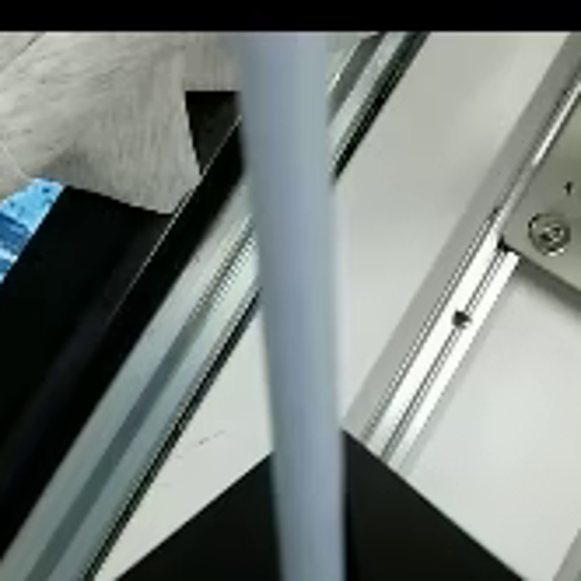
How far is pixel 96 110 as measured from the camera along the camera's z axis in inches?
13.35

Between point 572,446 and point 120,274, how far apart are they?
9.19 inches

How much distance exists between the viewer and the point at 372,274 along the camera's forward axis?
0.40m

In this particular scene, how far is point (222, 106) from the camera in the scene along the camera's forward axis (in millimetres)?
406

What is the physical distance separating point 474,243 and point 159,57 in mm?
171

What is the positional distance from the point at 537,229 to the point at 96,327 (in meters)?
0.21

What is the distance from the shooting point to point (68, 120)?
0.33 m

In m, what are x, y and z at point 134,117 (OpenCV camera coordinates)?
(-0.065, -0.072, 0.356)

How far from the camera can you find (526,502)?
0.40m

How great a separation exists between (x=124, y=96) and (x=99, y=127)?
0.02m

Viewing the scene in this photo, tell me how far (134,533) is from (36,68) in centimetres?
20.3

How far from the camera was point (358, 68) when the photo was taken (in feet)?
1.36

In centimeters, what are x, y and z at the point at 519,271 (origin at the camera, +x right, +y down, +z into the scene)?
(11.2, -0.9, 41.3)

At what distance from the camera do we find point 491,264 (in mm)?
402

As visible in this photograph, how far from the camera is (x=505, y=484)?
0.40 meters

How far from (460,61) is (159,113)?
0.15 m

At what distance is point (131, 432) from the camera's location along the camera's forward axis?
383 millimetres

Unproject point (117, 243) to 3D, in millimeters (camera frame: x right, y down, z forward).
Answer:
(-81, -22, 394)
